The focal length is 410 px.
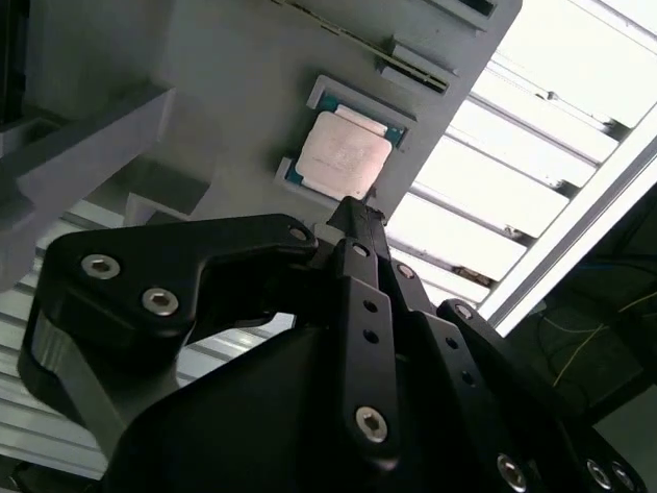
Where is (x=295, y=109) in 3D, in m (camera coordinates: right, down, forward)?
(-0.018, -0.074, 0.222)

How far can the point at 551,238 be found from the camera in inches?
10.48

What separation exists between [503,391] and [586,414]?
1889 millimetres

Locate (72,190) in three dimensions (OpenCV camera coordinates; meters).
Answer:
(-0.096, -0.021, 0.153)

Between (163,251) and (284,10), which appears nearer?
(163,251)

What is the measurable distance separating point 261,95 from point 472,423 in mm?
195

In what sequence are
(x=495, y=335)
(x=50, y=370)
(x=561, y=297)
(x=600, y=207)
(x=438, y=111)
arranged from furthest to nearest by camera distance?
(x=561, y=297) > (x=600, y=207) > (x=438, y=111) > (x=495, y=335) > (x=50, y=370)

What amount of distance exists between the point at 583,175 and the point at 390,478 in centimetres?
24.4

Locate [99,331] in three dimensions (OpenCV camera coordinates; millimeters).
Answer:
(-37, 14, 67)

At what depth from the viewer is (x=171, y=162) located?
0.792ft

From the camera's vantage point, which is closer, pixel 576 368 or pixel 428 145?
pixel 428 145

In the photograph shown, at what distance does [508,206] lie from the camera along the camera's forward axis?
0.256m

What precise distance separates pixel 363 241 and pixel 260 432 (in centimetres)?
8.4

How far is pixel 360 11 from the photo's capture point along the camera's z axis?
19.6 cm

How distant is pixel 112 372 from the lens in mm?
67

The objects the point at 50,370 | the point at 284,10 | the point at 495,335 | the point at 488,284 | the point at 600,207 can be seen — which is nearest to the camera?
the point at 50,370

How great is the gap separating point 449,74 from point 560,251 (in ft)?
0.501

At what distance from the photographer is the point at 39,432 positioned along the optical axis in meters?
0.408

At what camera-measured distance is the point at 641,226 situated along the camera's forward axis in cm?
110.4

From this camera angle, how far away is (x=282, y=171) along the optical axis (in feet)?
0.753

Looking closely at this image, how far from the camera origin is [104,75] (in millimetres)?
217

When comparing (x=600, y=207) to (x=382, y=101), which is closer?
(x=382, y=101)

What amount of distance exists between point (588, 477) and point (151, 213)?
241 millimetres
